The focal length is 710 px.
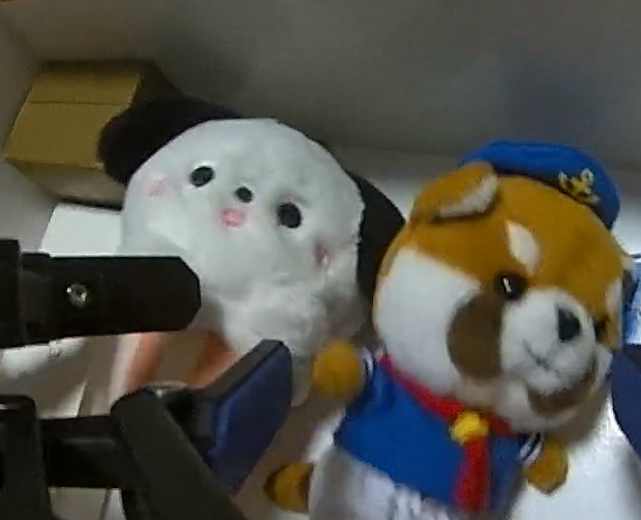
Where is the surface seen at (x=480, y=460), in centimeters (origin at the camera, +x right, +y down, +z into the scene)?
(3.9, 5.1, 17.5)

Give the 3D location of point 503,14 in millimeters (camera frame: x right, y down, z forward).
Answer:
(45, -62, 170)

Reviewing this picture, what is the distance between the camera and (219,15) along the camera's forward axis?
20.8 cm

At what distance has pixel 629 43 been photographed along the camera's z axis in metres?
0.163

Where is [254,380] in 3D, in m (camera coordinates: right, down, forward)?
(-0.011, 0.020, 0.117)

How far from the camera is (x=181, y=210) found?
203mm

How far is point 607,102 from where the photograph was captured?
0.619 ft

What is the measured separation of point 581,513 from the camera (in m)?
0.198

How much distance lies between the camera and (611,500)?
19.5cm

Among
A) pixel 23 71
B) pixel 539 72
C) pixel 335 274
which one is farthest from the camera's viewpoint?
pixel 23 71

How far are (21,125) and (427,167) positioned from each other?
0.521 feet

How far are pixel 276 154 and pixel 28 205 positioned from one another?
0.130 meters

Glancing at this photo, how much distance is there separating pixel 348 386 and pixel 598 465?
0.081m

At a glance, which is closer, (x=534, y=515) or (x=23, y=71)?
(x=534, y=515)

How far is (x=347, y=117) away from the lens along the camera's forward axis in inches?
9.45

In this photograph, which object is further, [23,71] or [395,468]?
[23,71]

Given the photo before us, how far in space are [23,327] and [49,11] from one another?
0.480ft

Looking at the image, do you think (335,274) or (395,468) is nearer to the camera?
(395,468)

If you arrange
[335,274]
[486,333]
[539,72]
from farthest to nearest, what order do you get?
[335,274]
[539,72]
[486,333]

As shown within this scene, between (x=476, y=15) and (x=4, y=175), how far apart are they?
193mm

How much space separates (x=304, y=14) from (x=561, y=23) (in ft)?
0.236

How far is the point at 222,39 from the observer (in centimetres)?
22.0

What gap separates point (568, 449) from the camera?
0.665ft
